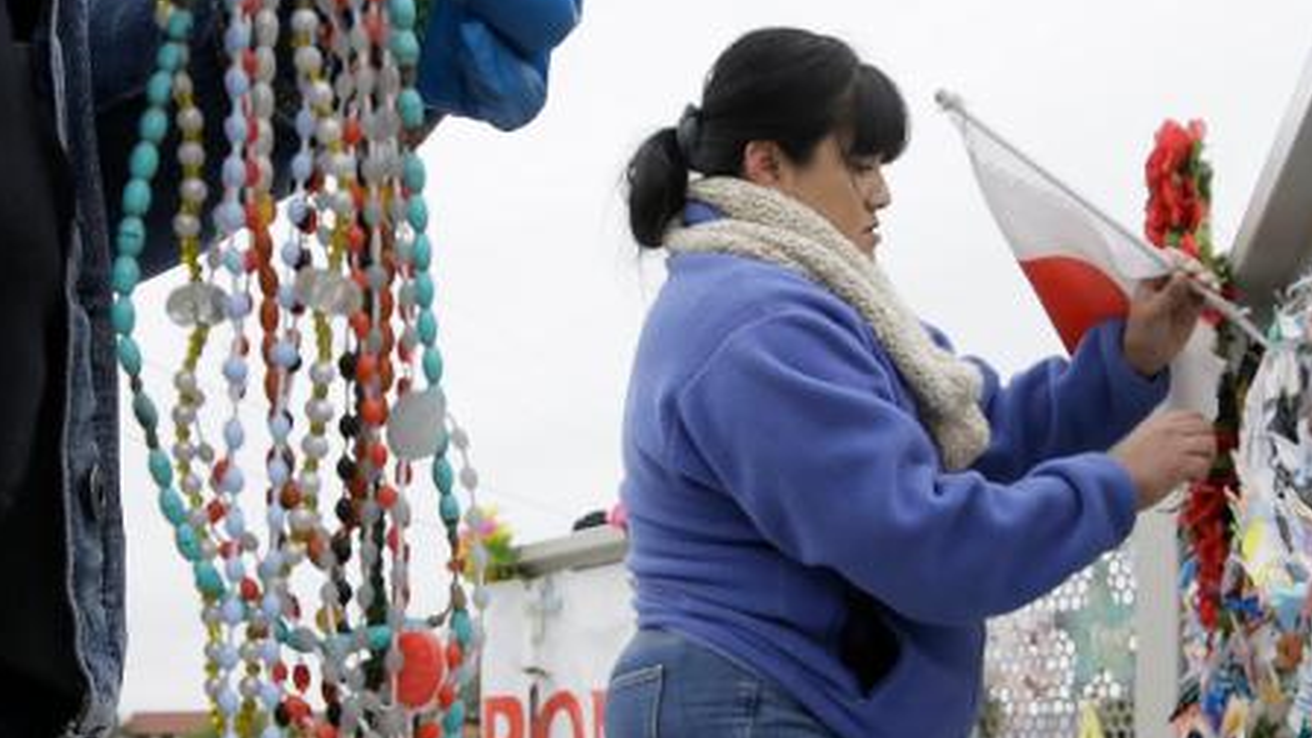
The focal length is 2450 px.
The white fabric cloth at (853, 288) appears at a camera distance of 2.0 m.
